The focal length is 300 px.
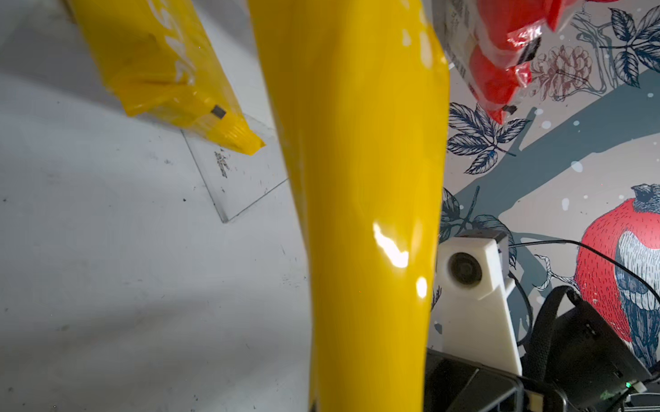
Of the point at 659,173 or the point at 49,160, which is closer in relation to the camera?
the point at 49,160

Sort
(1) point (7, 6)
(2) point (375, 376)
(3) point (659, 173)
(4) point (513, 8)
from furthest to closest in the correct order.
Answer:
(3) point (659, 173)
(4) point (513, 8)
(1) point (7, 6)
(2) point (375, 376)

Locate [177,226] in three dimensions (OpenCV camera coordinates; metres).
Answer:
(-0.167, 0.023, 0.359)

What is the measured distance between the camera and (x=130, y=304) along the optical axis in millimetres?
272

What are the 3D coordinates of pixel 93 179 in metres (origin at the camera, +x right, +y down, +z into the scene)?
(-0.215, -0.022, 0.307)

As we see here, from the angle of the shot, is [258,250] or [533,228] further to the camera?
[533,228]

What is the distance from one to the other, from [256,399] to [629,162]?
0.765 m

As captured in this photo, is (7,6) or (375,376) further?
(7,6)

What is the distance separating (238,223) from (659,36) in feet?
2.799

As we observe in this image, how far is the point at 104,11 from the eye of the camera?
13.4 cm

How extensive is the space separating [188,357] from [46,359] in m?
0.100

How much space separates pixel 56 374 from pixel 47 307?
0.141 feet

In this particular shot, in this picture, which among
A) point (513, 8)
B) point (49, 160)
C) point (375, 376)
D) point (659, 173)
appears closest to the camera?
point (375, 376)

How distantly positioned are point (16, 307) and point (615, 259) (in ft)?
2.774

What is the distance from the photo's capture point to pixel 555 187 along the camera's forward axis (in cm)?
60.1

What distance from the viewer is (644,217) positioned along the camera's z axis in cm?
53.5

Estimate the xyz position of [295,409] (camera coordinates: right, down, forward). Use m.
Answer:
(-0.040, 0.226, 0.357)

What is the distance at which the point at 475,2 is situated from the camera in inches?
7.07

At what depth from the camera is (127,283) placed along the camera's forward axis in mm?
280

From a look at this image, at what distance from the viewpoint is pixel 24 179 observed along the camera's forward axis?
25.9 centimetres

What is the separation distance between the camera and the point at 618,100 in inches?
22.22

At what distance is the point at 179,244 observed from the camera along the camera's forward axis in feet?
1.143

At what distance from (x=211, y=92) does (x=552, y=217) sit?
694 mm
